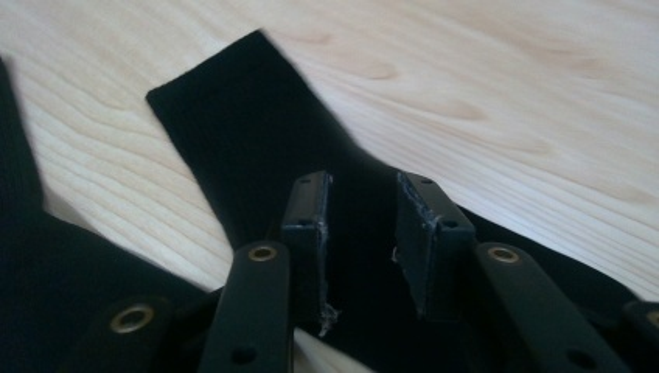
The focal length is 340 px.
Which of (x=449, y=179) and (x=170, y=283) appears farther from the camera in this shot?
(x=449, y=179)

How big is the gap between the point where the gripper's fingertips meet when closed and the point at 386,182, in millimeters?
52

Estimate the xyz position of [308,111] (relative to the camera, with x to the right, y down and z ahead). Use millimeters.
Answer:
(-10, -38, 173)

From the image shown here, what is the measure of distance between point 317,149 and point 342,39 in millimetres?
70

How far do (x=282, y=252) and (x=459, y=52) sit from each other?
16.7 cm

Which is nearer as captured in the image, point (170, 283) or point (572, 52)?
point (170, 283)

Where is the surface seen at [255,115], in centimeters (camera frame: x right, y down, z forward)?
(-3.7, -3.6, 17.2)

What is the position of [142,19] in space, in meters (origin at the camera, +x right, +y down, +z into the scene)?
(-0.107, -0.096, 0.192)

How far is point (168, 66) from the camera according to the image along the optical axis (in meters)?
0.18

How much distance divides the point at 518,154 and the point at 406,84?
0.217 feet

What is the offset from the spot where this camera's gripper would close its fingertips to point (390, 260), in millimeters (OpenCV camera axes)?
(17, 24, 27)

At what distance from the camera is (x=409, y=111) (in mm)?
174

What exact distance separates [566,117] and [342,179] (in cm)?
12.2

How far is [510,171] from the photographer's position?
0.16 metres

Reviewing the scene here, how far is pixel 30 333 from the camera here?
4.71 inches

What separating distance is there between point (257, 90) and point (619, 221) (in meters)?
0.19

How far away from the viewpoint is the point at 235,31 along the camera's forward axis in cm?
19.0

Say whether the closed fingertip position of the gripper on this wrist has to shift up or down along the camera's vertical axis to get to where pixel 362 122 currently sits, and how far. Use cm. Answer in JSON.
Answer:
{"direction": "up", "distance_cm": 3.9}

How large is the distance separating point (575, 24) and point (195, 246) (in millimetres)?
240

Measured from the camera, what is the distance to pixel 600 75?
183 mm

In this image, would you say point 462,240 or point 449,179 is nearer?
point 462,240

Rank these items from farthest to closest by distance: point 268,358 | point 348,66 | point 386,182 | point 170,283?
point 348,66
point 386,182
point 170,283
point 268,358

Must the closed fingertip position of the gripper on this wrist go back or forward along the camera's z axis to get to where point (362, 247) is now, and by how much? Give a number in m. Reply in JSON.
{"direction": "forward", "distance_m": 0.030}

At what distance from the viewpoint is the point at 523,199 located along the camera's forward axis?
0.519 ft

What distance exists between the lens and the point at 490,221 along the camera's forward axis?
0.15 metres

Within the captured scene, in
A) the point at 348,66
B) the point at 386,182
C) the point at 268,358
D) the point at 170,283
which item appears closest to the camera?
the point at 268,358

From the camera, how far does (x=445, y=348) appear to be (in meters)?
0.12
